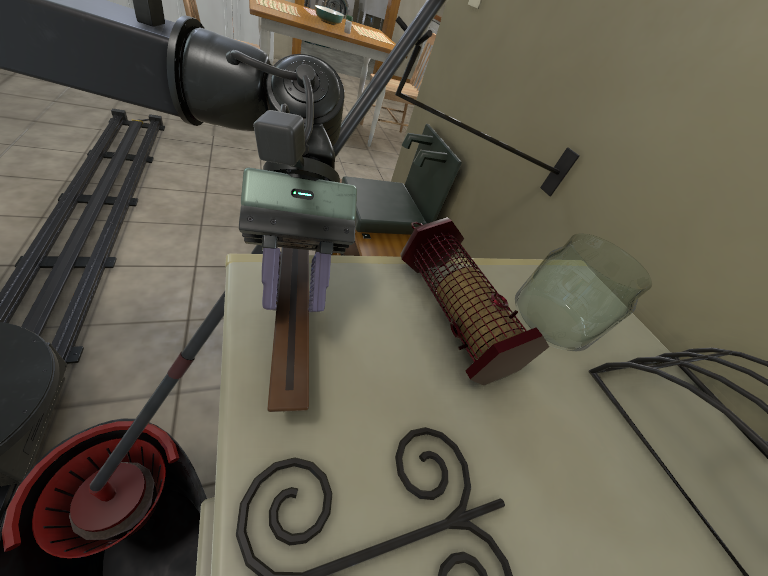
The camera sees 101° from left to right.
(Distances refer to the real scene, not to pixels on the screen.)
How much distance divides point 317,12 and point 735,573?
3.129m

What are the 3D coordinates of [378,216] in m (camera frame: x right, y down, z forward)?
(-0.019, -0.250, 1.115)

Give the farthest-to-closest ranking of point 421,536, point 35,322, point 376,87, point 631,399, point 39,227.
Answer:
point 39,227 → point 35,322 → point 376,87 → point 631,399 → point 421,536

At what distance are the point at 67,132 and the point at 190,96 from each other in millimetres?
2444

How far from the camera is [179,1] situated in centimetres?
302.4

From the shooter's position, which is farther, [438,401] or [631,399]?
[631,399]

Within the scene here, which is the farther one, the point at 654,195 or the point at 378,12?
the point at 378,12

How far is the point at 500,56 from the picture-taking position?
2.895 feet

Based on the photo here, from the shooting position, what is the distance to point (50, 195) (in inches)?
59.17

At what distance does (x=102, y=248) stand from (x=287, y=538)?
1612 millimetres

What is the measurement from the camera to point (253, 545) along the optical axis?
0.210 m

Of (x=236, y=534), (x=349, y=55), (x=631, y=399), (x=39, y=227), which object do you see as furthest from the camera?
(x=349, y=55)

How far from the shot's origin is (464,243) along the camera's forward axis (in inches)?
41.27

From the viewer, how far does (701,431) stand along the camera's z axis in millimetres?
390

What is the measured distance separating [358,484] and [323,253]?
19.0 cm

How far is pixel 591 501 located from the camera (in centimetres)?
29.2

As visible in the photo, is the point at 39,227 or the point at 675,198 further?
the point at 39,227

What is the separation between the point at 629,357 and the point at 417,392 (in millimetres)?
340

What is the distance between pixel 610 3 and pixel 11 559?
1.423 metres

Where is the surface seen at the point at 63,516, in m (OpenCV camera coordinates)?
(-0.595, 0.424, 0.591)

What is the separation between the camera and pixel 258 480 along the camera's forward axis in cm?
23.0

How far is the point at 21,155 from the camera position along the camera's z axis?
64.29 inches

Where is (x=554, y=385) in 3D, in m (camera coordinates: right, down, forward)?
(0.202, 0.115, 0.377)
